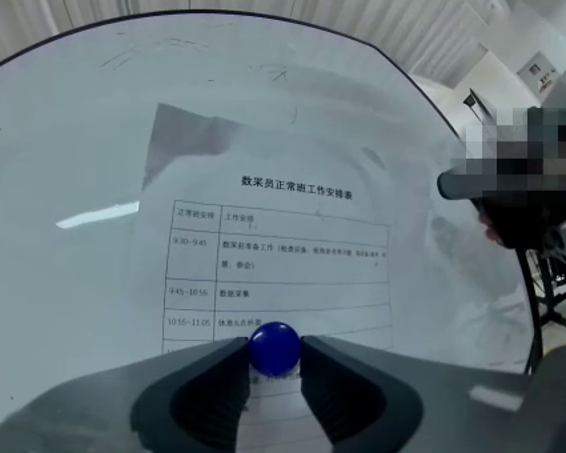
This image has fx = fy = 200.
**Question:** At which pixel can you see the sheet, and how far away, in millimeters? If it isn't there, say "can't see it".
**Answer:** x=275, y=249, 117 millimeters

